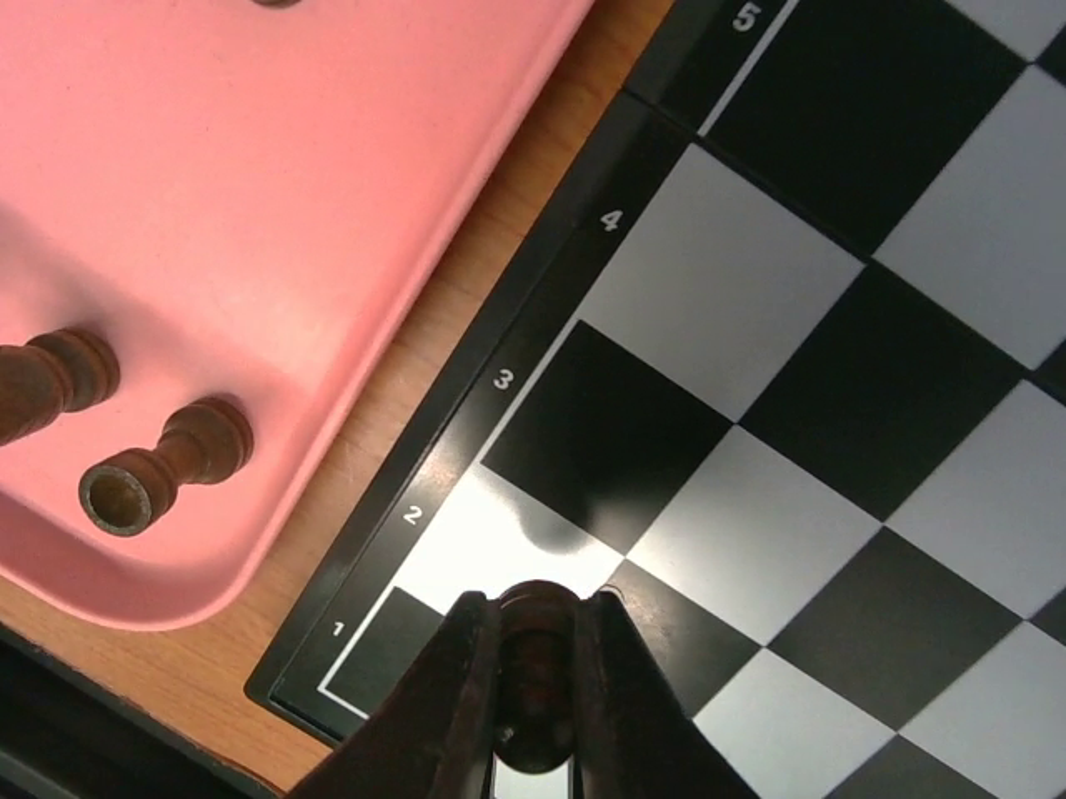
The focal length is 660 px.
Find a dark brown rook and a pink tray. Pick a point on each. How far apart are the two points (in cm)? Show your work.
Dark brown rook: pixel (205, 441), depth ≈ 12.6 cm
Pink tray: pixel (239, 182), depth ≈ 12.0 cm
Gap across the image ≈ 4.9 cm
Depth gap = 12.6 - 12.0 = 0.6 cm
Total distance = sqrt(gap across the image^2 + depth gap^2) = sqrt(4.9^2 + 0.6^2) = 4.9 cm
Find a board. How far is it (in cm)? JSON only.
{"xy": [753, 395], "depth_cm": 10.8}
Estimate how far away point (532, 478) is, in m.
0.117
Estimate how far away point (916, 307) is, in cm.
10.1
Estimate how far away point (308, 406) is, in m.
0.131
